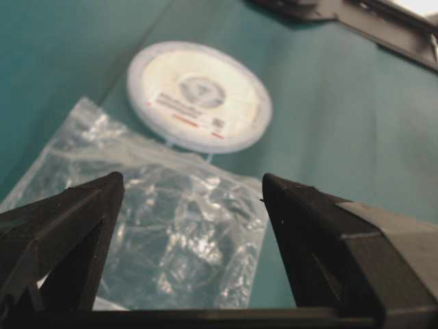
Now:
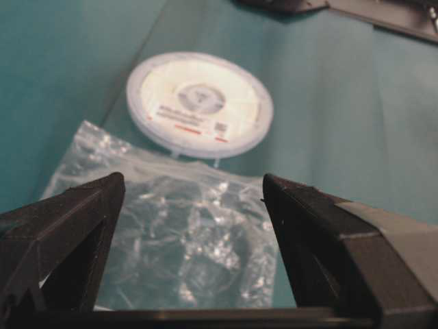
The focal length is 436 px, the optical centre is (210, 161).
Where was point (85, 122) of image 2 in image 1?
[83, 99]
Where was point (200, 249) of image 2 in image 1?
[184, 242]
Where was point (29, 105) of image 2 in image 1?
[27, 74]
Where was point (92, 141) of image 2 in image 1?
[87, 119]
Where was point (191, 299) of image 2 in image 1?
[170, 291]
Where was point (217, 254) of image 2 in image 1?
[201, 249]
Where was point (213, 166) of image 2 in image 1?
[206, 160]
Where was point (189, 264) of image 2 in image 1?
[172, 255]
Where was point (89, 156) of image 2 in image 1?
[83, 134]
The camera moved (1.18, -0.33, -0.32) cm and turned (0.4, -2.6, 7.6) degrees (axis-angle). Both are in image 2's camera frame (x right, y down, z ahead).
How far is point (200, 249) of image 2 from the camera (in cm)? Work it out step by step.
Same point in image 1: (184, 242)
Lens distortion: small
Without the rotation = (184, 242) rotated by (-0.4, 2.6, -7.6) degrees = (215, 246)
Disparity in x = 215 − 200 = 15 px
Pixels from centre = 215 − 210 = 5 px
Depth = (focal length × move right − pixels from centre × move ahead) / disparity = (436 × 1.18 − 5 × (-0.32)) / 15 = (514.48 − (-1.6)) / 15 = 516.08 / 15 = 34.4 cm
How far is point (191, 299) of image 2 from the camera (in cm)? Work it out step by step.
Same point in image 1: (170, 291)
Lens distortion: small
Without the rotation = (170, 291) rotated by (-0.4, 2.6, -7.6) degrees = (207, 297)
Disparity in x = 207 − 191 = 16 px
Pixels from centre = 207 − 210 = -3 px
Depth = (focal length × move right − pixels from centre × move ahead) / disparity = (436 × 1.18 − (-3) × (-0.32)) / 16 = (514.48 − 0.96) / 16 = 513.52 / 16 = 32.1 cm
